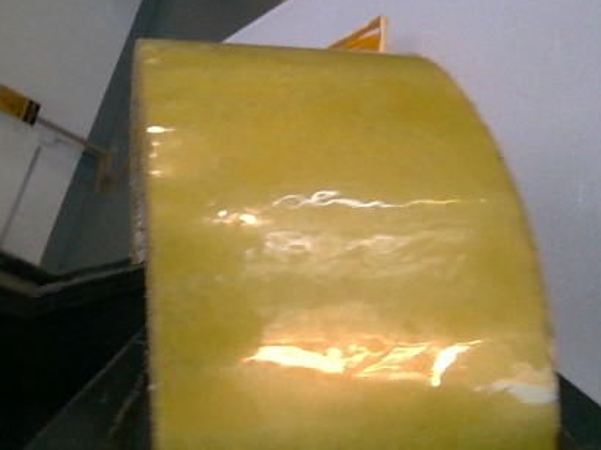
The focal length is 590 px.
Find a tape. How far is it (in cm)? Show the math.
Location: (342, 310)
Endpoints: (147, 292), (543, 292)
Apparent size = 543 - 147 = 396 px
Physical size ≈ 4.7 cm
Depth = focal length · physical size / apparent size = 590 · 4.7 / 396 = 7.0 cm
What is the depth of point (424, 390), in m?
0.065
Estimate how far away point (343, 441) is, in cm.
6.3
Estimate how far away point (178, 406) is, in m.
0.062
